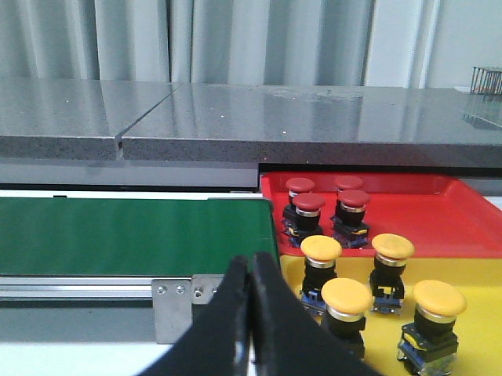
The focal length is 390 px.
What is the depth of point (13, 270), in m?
0.33
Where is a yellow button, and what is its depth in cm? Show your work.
Location: (343, 294)
Endpoints: (324, 284), (368, 307)
Size in pixels = sqrt((368 - 324)**2 + (307 - 284)**2) = 50 px
Actual size ~ 3.7 cm
Depth = focal length * actual size / size in pixels = 390 * 3.7 / 50 = 28.9 cm
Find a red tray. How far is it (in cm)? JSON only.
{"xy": [449, 221], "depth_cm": 56.7}
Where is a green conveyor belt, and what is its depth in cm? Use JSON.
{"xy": [58, 236], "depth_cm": 37.8}
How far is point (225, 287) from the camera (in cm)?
9.1
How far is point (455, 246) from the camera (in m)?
0.50
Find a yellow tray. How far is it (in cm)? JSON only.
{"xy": [476, 277], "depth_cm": 42.6}
